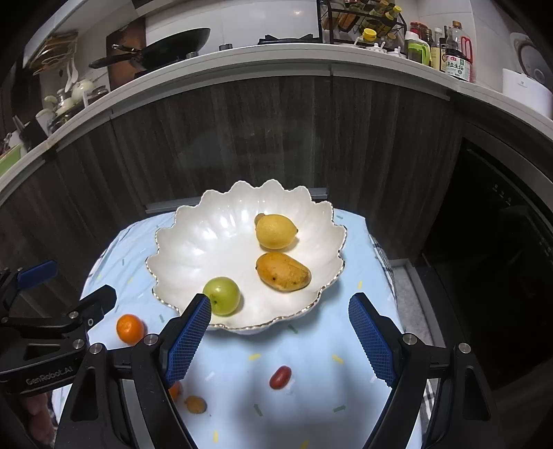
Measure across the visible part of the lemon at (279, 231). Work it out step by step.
Actual size ≈ 6.4 cm
Opposite edges: (255, 231), (297, 231)
Apparent size = 297 - 255 = 42 px
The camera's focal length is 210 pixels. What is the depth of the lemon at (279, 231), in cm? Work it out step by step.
Depth = focal length · actual size / apparent size = 210 · 6.4 / 42 = 32.0 cm
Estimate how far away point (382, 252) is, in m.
0.336
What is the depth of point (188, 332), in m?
0.082
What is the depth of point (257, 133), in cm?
46.8
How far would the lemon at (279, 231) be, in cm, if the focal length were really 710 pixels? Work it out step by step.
Depth = focal length · actual size / apparent size = 710 · 6.4 / 42 = 108.2 cm
